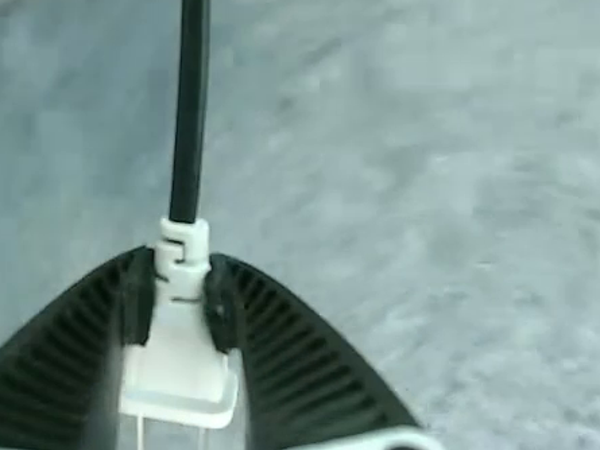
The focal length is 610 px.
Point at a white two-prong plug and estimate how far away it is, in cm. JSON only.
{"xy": [180, 381], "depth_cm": 12.8}
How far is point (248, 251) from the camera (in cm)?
17.4
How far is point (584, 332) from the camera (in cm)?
17.8
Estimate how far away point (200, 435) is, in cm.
17.5
